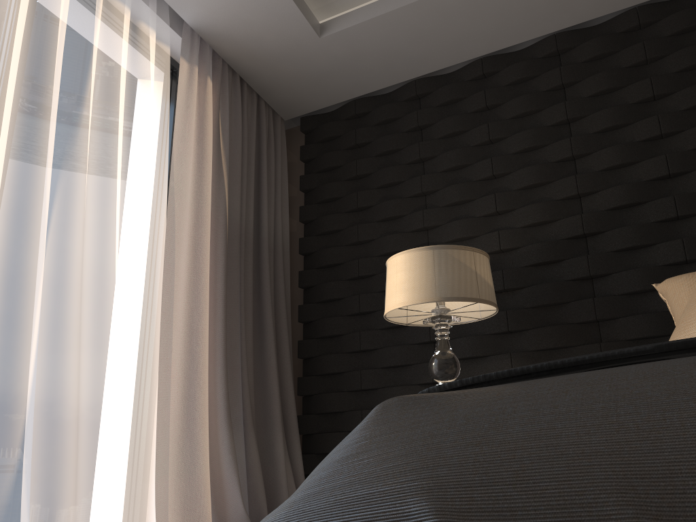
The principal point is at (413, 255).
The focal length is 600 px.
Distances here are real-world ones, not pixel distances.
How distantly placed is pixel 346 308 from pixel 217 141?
3.55ft

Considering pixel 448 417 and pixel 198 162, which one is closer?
pixel 448 417

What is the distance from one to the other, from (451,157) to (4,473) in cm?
229

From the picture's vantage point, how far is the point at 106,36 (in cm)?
242

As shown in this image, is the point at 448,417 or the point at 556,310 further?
the point at 556,310

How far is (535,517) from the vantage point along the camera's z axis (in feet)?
1.54

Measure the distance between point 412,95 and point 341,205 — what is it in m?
0.74

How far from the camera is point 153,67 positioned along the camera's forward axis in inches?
103

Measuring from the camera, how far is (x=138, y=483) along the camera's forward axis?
7.41 feet

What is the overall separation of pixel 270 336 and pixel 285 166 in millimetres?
1153

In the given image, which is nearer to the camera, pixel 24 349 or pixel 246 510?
pixel 24 349

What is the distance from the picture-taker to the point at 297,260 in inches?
140

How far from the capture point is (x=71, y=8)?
2275 mm

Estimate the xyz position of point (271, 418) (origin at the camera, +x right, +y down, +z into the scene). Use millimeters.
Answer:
(-689, 790, 2892)

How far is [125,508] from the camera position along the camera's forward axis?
2200mm

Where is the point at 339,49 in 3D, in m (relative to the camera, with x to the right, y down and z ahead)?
(-0.39, -1.07, 3.12)

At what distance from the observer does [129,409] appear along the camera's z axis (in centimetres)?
228

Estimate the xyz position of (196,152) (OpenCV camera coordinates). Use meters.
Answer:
(-1.04, -0.49, 2.85)

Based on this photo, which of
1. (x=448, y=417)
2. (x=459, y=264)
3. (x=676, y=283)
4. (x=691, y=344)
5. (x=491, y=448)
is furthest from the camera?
(x=459, y=264)

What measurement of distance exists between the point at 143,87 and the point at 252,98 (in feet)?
3.07

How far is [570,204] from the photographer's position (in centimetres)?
283

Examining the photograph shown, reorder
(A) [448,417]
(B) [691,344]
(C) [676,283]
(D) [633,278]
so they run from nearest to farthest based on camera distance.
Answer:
(A) [448,417]
(B) [691,344]
(C) [676,283]
(D) [633,278]

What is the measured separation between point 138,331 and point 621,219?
211 cm
